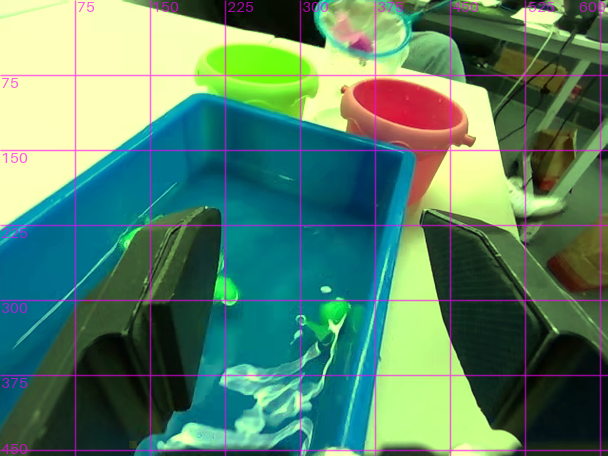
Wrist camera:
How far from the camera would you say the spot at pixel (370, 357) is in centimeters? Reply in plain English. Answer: The spot at pixel (370, 357) appears at a camera distance of 12.8cm.
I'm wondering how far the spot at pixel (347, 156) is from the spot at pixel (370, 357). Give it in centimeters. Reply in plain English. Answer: Between the spot at pixel (370, 357) and the spot at pixel (347, 156), the distance is 18.4cm.
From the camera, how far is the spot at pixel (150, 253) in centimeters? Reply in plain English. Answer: Measured from the camera, the spot at pixel (150, 253) is 6.5cm away.
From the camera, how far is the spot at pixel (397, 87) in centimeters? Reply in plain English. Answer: The z-distance from the camera to the spot at pixel (397, 87) is 34.9cm.
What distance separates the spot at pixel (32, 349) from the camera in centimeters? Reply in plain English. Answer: The spot at pixel (32, 349) is at a depth of 19.3cm.
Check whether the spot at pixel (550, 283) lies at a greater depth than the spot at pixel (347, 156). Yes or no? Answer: no
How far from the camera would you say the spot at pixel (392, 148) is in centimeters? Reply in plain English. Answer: The camera sees the spot at pixel (392, 148) at a depth of 27.0cm.
